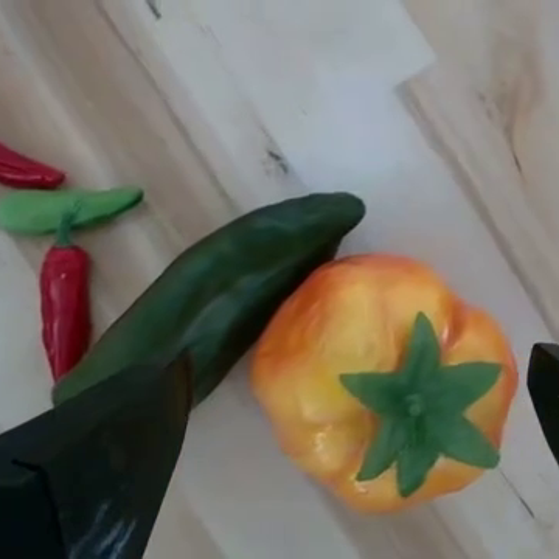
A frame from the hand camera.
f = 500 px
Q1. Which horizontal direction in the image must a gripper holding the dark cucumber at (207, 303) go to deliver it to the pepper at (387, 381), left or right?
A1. Right

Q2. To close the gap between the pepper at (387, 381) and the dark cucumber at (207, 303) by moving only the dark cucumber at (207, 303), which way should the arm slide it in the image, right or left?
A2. Right

